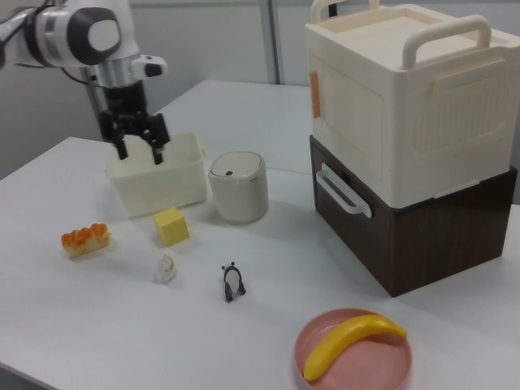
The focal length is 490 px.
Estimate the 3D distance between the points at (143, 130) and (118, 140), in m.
0.081
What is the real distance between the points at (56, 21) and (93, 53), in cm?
7.0
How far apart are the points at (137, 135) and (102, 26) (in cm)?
23.3
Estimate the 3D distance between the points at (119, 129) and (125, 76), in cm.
12.4
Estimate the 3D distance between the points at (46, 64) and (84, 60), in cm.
8.2
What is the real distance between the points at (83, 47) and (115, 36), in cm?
7.0
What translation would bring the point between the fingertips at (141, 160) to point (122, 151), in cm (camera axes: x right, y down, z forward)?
-4.2, -1.9, 0.8
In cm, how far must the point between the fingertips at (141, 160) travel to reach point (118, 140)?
6.2
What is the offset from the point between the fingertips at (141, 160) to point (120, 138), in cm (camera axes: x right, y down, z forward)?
-4.4, -4.5, 0.1
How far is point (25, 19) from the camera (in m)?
0.797
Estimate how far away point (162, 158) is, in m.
0.989
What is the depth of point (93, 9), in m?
0.798
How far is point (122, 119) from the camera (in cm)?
96.7
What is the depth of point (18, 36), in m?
0.798
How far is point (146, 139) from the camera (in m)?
0.961
